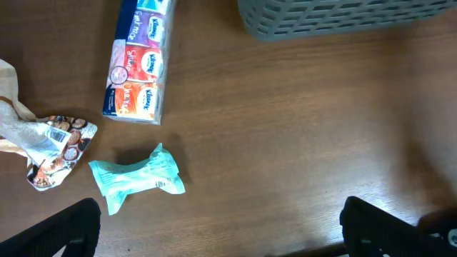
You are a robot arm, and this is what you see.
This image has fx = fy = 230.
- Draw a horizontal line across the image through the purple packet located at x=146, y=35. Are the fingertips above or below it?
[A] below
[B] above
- A
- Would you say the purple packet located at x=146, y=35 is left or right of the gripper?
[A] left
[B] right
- A
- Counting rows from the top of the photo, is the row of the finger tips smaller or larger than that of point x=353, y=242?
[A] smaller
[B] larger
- A
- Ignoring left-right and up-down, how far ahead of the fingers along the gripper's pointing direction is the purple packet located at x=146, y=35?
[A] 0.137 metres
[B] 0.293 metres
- B
